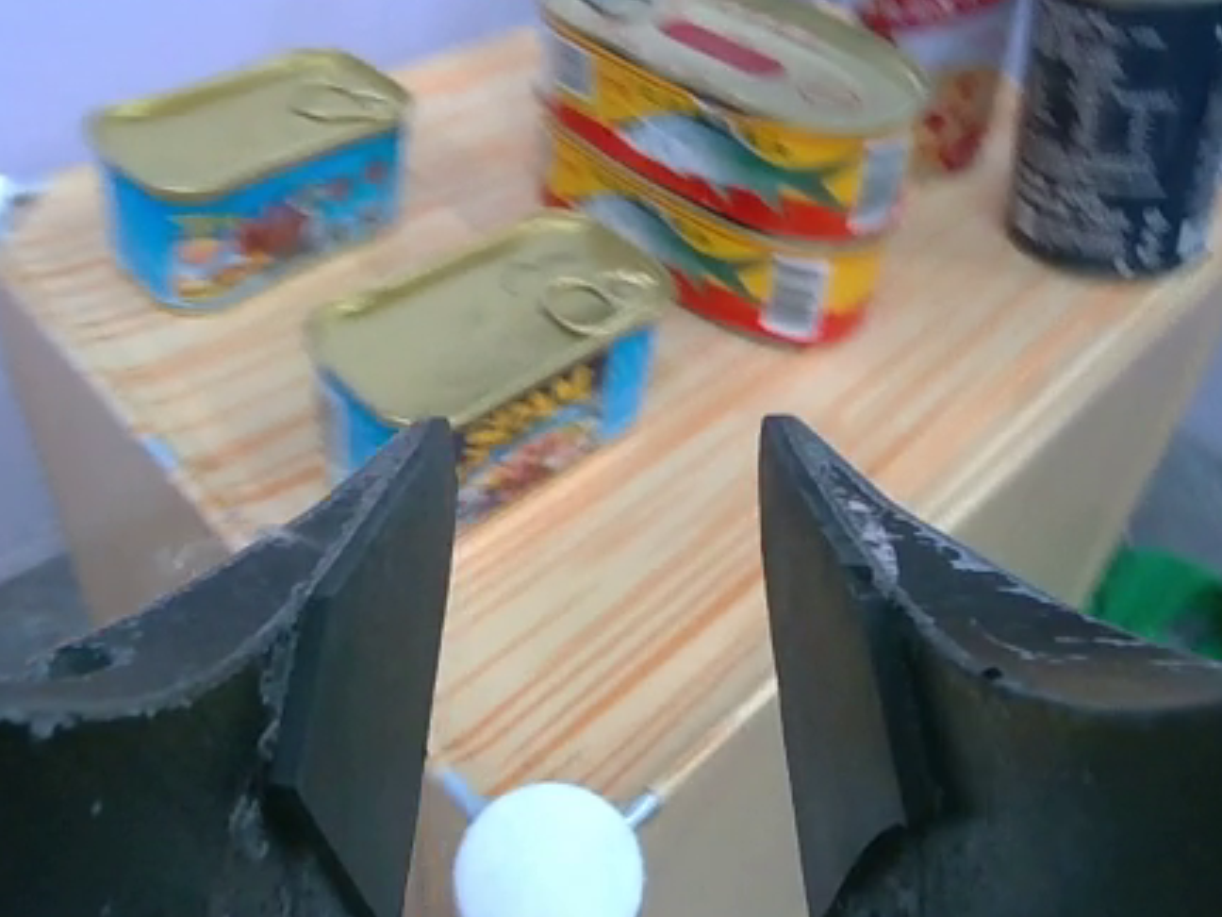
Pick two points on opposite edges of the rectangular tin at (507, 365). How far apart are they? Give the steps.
Actual size ≈ 10.1 cm
Endpoints: (324, 445), (672, 295)
Size in pixels = √((672 - 324)² + (445 - 295)²) = 379 px
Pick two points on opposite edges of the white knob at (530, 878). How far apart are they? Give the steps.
Actual size ≈ 3.6 cm
Endpoints: (454, 878), (643, 878)
Size in pixels = 643 - 454 = 189 px
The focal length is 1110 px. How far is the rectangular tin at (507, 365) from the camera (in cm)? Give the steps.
Distance = focal length · actual size / size in pixels = 1110 · 10.1 / 379 = 29.6 cm
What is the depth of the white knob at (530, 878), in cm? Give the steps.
Distance = focal length · actual size / size in pixels = 1110 · 3.6 / 189 = 21.1 cm
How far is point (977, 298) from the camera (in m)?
0.394
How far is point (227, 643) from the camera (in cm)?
7.6
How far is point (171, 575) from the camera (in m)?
0.334
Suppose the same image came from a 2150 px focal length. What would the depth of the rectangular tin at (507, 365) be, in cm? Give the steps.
Distance = focal length · actual size / size in pixels = 2150 · 10.1 / 379 = 57.3 cm
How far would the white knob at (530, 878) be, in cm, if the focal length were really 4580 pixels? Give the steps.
Distance = focal length · actual size / size in pixels = 4580 · 3.6 / 189 = 87.2 cm
